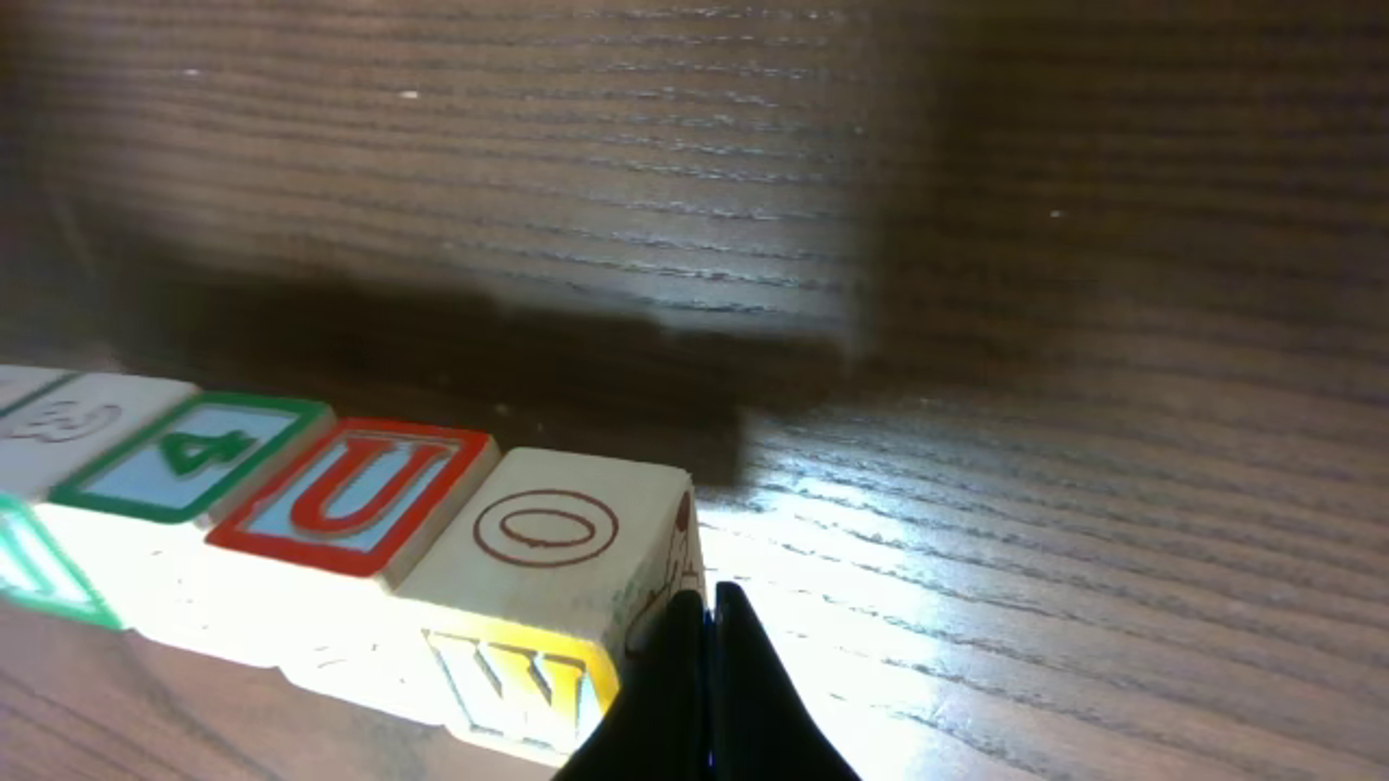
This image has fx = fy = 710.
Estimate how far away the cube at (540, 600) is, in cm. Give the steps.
True span ~ 4.0 cm
Endpoints: (460, 701), (650, 464)
Span in pixels = sqrt((650 - 460)**2 + (701 - 464)**2) = 304 px
Depth = focal length * true span / span in pixels = 710 * 4.0 / 304 = 9.3 cm
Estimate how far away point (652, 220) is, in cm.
11.5
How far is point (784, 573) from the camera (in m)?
0.13
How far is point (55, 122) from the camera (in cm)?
14.9
